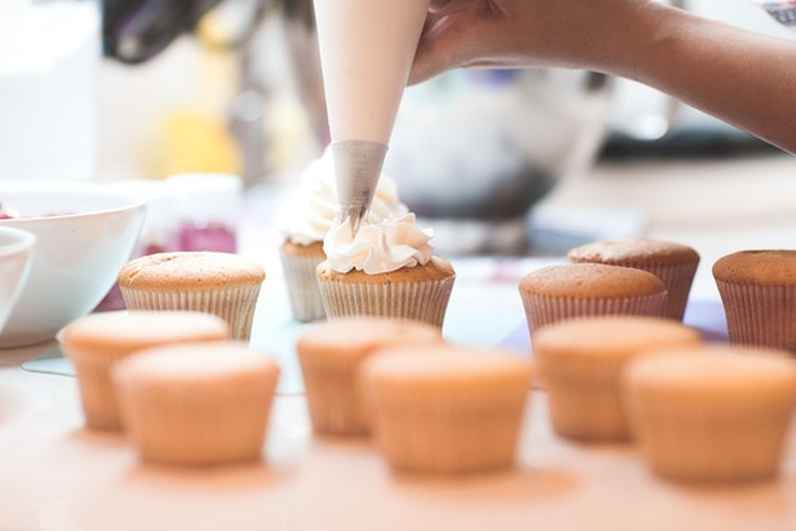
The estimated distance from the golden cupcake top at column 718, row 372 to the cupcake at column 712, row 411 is 0.016 metres.
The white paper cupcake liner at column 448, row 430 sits 0.625 metres from the camera.
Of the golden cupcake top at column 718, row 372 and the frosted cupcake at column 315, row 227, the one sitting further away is the frosted cupcake.
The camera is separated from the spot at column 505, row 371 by 0.634 metres.
